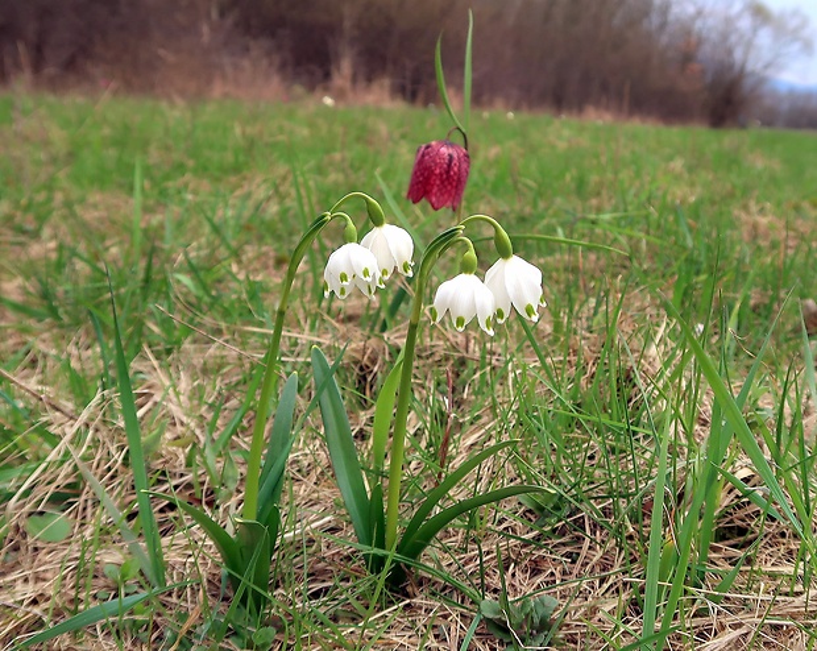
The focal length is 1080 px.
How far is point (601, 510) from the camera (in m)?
0.492
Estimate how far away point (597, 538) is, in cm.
47.8
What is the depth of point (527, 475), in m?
0.494
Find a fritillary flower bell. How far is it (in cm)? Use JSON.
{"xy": [439, 174], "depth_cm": 53.5}
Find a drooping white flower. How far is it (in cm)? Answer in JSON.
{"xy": [515, 287], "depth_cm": 41.6}
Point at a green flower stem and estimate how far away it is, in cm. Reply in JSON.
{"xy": [405, 384], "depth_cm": 42.4}
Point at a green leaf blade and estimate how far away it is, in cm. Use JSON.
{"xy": [341, 450], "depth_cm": 46.4}
